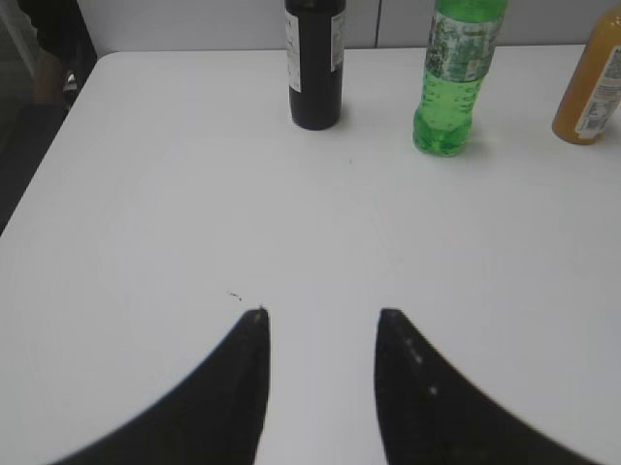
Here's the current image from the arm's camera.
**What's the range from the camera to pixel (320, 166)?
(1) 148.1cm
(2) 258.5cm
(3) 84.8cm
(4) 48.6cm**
(4) 48.6cm

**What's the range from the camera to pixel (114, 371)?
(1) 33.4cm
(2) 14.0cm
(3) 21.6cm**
(1) 33.4cm

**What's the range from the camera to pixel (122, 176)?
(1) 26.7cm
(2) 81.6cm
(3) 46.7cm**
(3) 46.7cm

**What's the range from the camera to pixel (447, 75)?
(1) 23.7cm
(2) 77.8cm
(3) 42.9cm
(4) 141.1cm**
(3) 42.9cm

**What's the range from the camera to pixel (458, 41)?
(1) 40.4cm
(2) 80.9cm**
(1) 40.4cm

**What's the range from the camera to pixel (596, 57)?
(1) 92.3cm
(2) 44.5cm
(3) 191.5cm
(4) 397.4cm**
(2) 44.5cm

